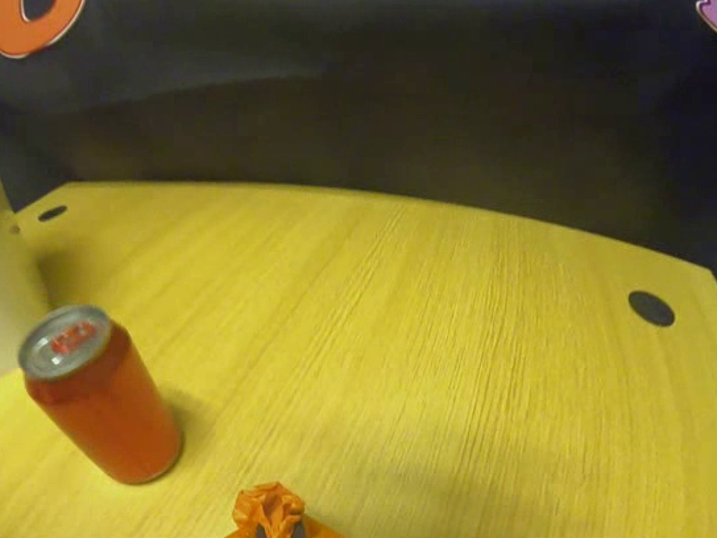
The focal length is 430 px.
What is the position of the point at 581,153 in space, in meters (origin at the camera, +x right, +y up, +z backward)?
(0.239, 0.149, -0.388)

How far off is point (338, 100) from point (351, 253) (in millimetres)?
198

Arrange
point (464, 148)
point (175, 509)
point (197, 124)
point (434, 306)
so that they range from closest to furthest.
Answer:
point (175, 509)
point (434, 306)
point (464, 148)
point (197, 124)

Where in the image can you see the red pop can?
(99, 393)

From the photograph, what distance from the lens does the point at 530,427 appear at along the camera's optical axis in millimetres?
237

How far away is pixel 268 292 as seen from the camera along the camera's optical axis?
0.357 metres

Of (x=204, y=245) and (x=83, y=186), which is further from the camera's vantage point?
(x=83, y=186)

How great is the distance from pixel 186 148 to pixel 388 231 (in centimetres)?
32.0

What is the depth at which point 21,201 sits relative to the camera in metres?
0.566

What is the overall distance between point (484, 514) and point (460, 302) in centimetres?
19.7

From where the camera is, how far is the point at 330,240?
42.9 cm

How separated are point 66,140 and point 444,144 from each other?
55.0 cm

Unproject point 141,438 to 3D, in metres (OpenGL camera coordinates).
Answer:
(-0.110, -0.096, -0.177)

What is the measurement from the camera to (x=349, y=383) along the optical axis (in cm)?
26.9

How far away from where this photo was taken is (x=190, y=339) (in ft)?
0.999

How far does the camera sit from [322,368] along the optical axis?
28.1 cm

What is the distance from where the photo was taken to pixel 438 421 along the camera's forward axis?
0.243 m

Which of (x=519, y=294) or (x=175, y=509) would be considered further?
(x=519, y=294)
